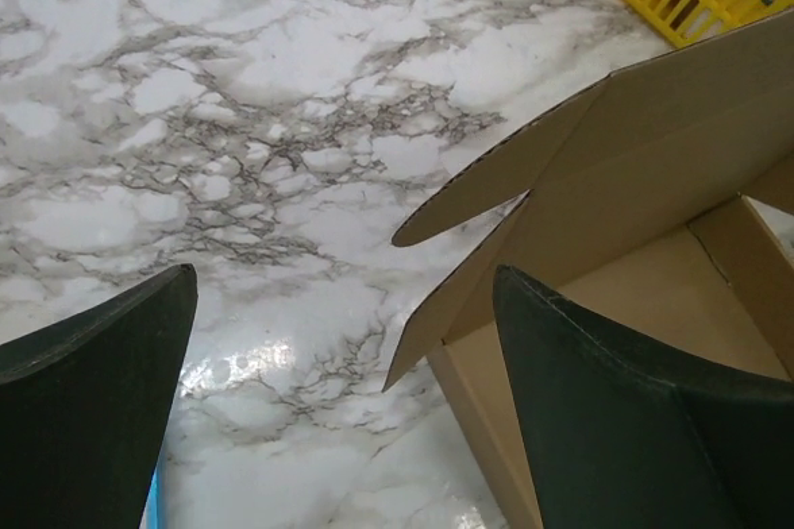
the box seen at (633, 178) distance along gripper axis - 84 mm
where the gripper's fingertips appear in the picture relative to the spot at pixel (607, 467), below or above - above
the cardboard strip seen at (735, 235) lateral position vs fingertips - right by 291 mm
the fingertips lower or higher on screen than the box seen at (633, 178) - lower
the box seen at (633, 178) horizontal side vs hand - right
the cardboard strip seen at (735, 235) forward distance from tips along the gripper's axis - 163 mm
